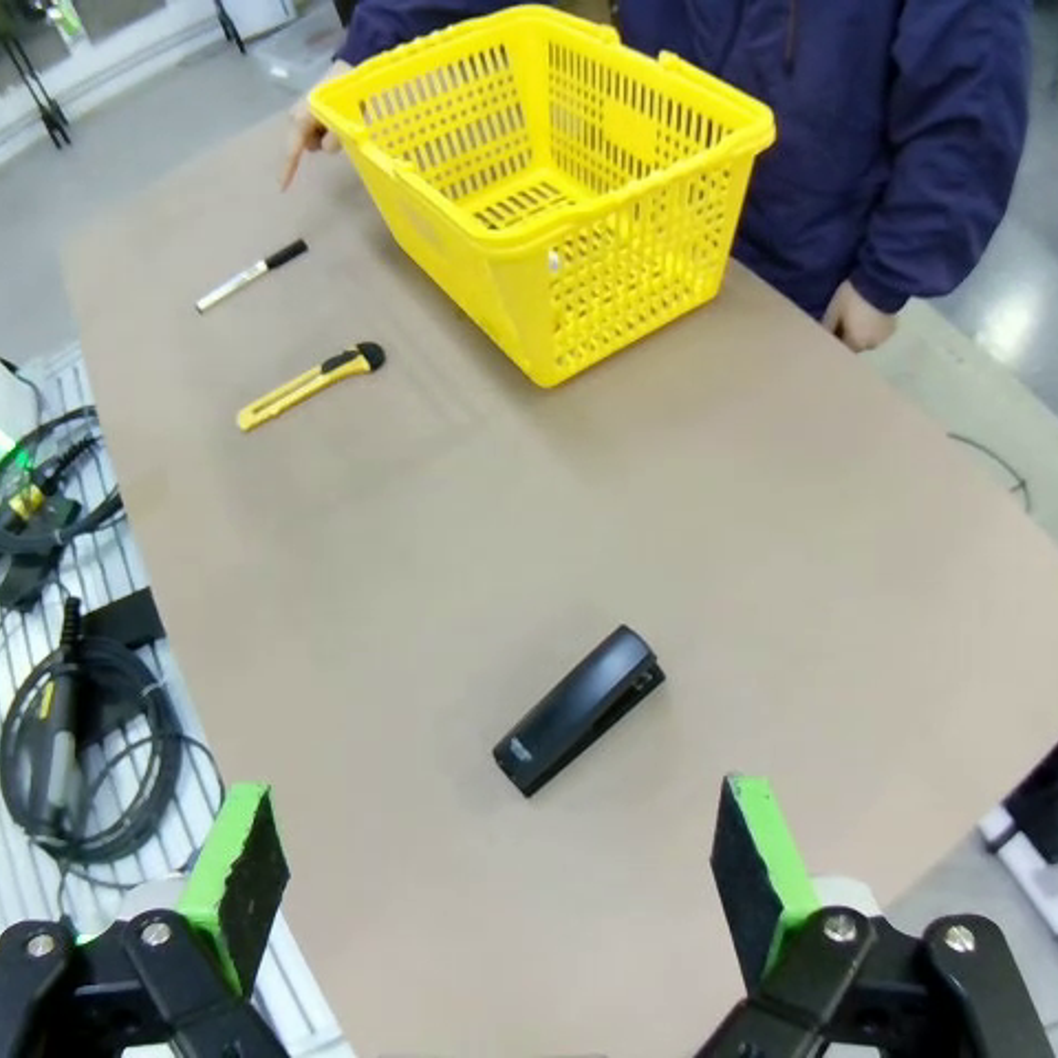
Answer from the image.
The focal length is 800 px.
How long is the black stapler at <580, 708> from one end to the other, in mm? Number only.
113
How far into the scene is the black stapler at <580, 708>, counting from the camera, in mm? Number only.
458
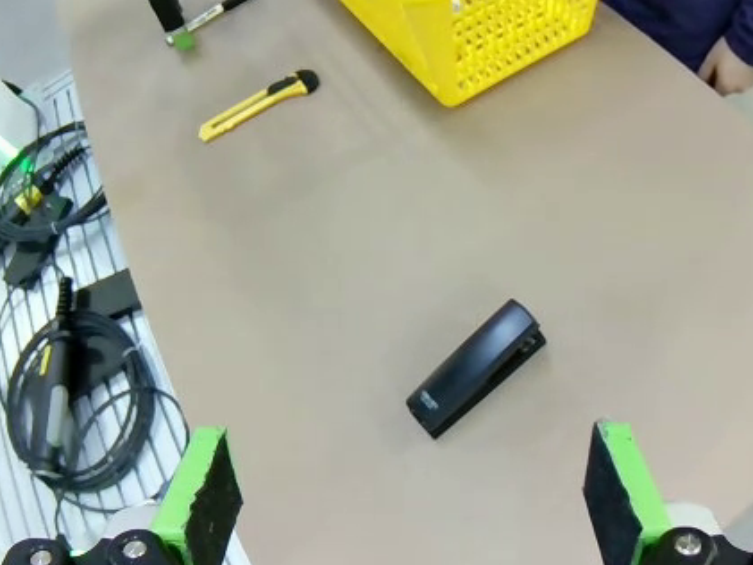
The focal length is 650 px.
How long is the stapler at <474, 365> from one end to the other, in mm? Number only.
112
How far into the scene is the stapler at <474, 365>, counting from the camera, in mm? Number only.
460
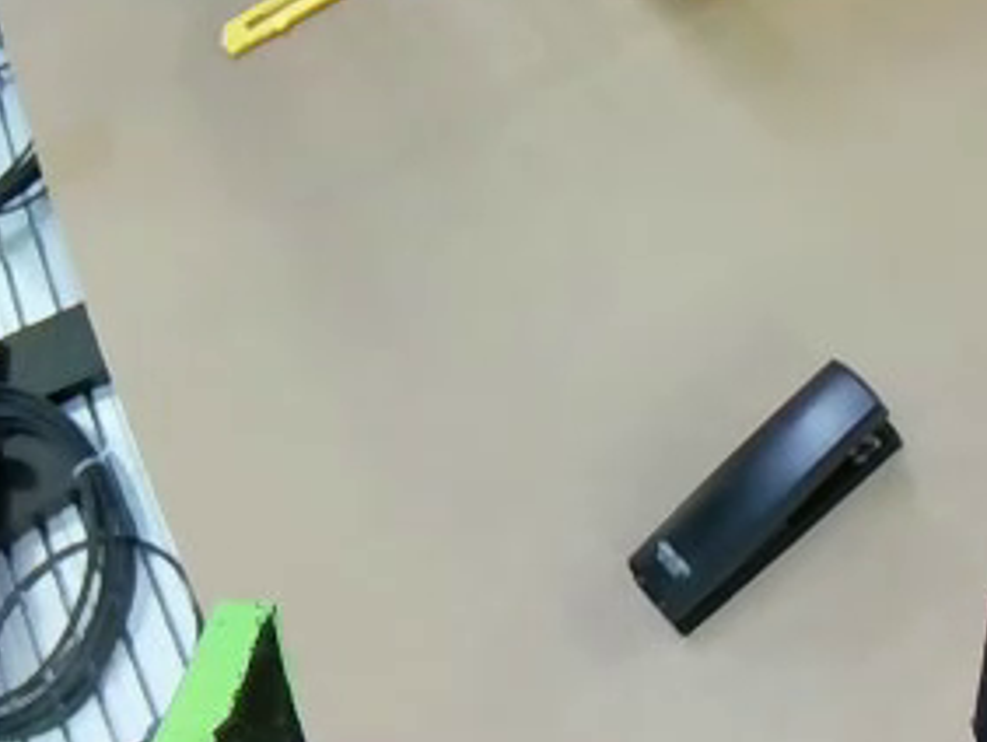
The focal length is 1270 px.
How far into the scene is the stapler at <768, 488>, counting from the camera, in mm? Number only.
459
